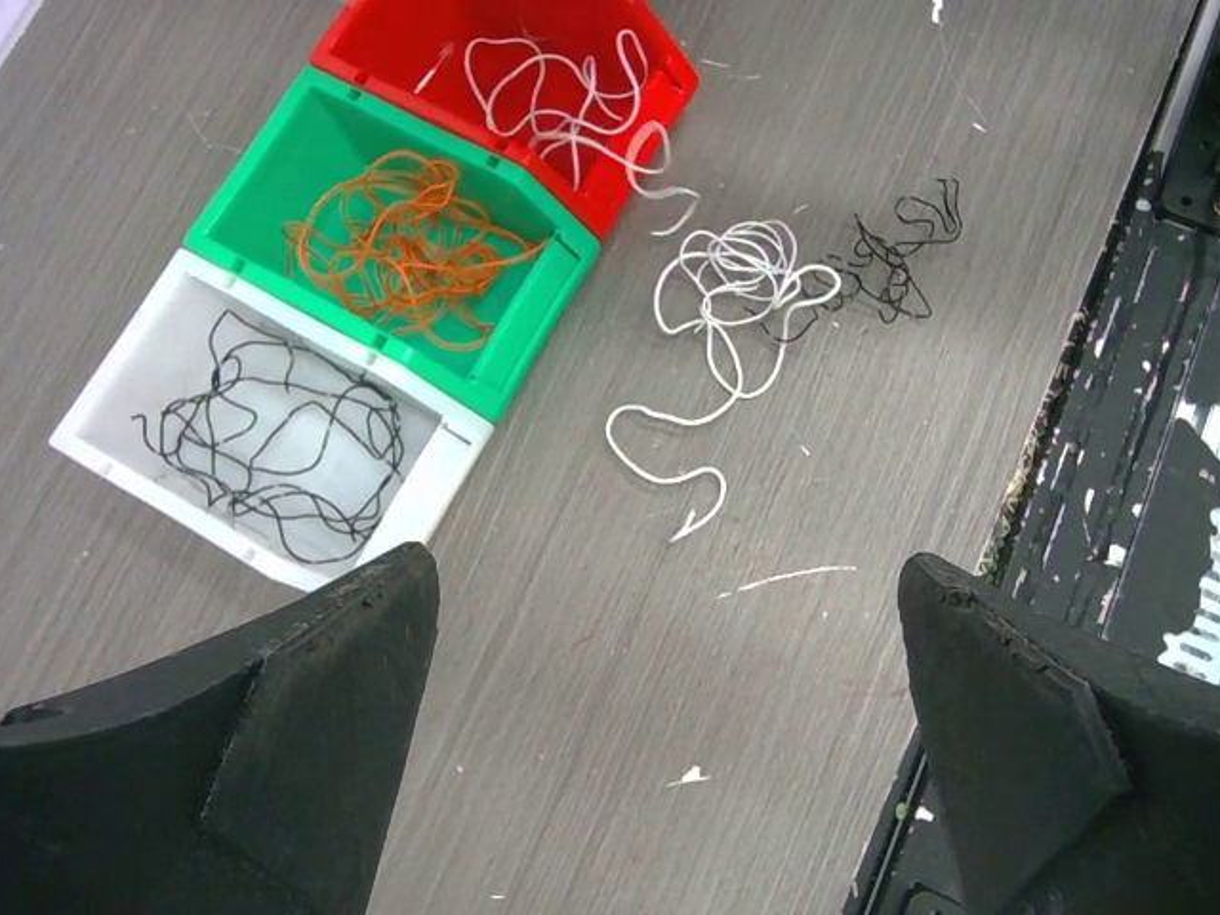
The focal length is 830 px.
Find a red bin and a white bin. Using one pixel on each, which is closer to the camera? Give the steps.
Red bin: pixel (395, 42), depth ~ 48.8 cm
White bin: pixel (153, 370), depth ~ 43.2 cm
Comparison: 43.2 < 48.8
Closer: white bin
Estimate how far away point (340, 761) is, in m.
0.106
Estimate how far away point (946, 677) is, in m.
0.121
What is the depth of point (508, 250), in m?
0.499
